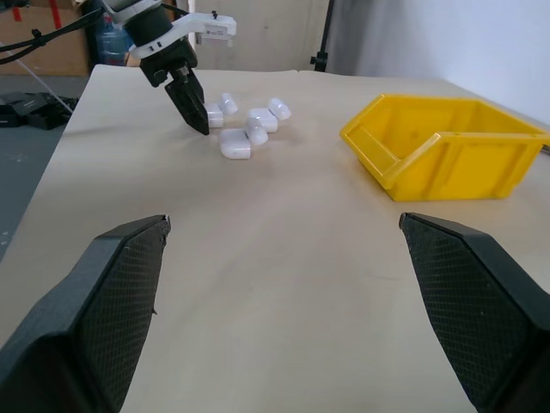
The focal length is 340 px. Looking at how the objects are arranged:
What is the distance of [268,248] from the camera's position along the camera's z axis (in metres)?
0.262

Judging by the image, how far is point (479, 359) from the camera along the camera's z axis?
67 mm

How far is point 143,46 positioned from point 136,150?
111mm

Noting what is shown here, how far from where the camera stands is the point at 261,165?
0.378m

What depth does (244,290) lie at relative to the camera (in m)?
0.225

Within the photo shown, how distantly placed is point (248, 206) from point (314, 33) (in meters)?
0.881

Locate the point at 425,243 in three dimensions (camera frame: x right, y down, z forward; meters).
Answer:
(0.041, 0.010, 0.090)

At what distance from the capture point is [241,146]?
1.218 ft

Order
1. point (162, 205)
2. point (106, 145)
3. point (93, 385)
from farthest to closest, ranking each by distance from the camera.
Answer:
point (106, 145) → point (162, 205) → point (93, 385)

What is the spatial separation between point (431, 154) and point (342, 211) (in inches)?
3.81

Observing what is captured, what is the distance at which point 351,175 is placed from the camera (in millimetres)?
380

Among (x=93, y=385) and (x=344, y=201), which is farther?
(x=344, y=201)

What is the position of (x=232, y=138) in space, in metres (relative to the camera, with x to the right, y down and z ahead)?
(-0.043, -0.074, 0.378)

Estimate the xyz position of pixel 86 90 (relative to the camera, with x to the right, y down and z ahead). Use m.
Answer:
(-0.288, -0.179, 0.525)

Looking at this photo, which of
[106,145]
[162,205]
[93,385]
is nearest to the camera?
[93,385]

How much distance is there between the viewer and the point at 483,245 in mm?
72

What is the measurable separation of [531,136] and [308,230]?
243mm

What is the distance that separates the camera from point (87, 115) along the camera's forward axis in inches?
17.47

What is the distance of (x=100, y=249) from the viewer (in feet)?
0.230

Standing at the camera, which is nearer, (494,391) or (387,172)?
(494,391)

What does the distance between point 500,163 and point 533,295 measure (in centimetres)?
33.9

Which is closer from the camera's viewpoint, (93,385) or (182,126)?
(93,385)

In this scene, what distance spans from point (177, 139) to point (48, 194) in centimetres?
15.9
